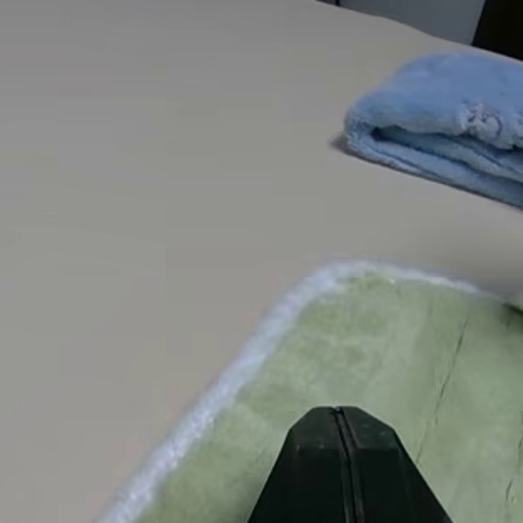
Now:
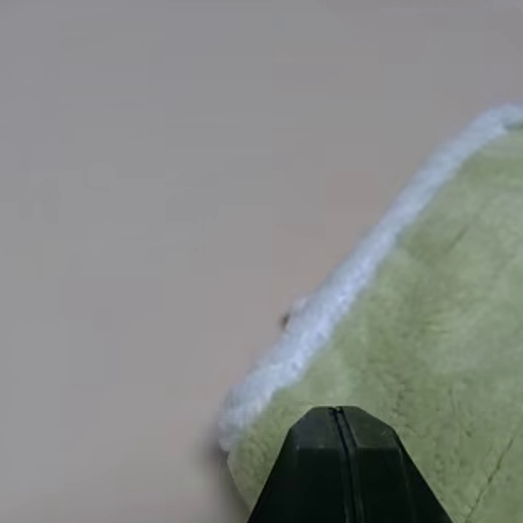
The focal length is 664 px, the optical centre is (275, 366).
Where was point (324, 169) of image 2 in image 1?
[180, 322]
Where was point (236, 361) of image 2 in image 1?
[92, 518]
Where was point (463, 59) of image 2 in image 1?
[305, 217]
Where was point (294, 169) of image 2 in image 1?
[152, 322]
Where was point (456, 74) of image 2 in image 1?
[300, 231]
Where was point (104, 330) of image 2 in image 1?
out of view
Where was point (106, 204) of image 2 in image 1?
out of view
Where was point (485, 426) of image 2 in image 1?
out of view
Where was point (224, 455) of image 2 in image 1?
out of view
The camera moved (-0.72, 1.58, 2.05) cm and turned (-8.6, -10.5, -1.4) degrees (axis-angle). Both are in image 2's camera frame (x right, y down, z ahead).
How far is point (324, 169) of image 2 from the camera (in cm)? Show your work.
In image 1: (180, 322)
Lens distortion: small
With the camera's turn undone = (180, 322) rotated by (8.6, 10.5, 1.4) degrees = (304, 220)
Shift in y = 220 - 169 = 51 px
Pixels from centre = 220 - 366 = -146 px
Depth = (focal length * move down - pixels from centre * move ahead) / shift = (664 * 1.58 - (-146) * 2.05) / 51 = (1049.12 - (-299.3)) / 51 = 1348.42 / 51 = 26.4 cm
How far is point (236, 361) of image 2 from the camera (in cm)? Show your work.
In image 1: (92, 518)
Lens distortion: small
With the camera's turn undone = (92, 518) rotated by (8.6, 10.5, 1.4) degrees = (218, 410)
Shift in y = 410 - 361 = 49 px
Pixels from centre = 410 - 366 = 44 px
Depth = (focal length * move down - pixels from centre * move ahead) / shift = (664 * 1.58 - 44 * 2.05) / 49 = (1049.12 - 90.2) / 49 = 958.92 / 49 = 19.6 cm
